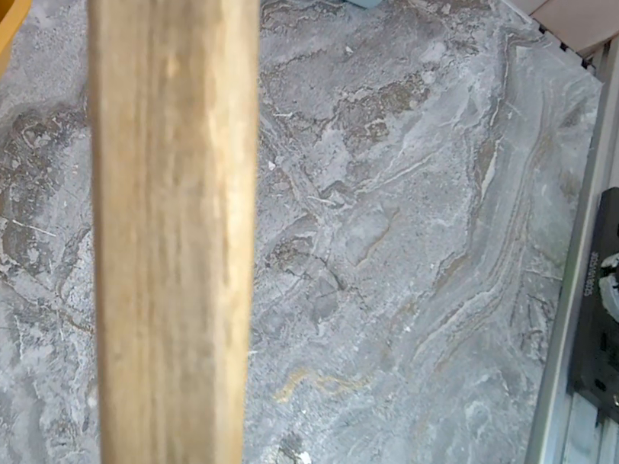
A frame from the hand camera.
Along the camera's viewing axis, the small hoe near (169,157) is 0.058 metres out.
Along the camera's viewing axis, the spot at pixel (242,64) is 0.060 metres out.
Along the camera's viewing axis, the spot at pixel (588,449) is 0.429 metres out.
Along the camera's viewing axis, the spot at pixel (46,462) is 0.237 metres out.
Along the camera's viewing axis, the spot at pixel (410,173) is 0.439 metres out.
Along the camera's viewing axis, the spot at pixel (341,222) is 0.388 metres out.
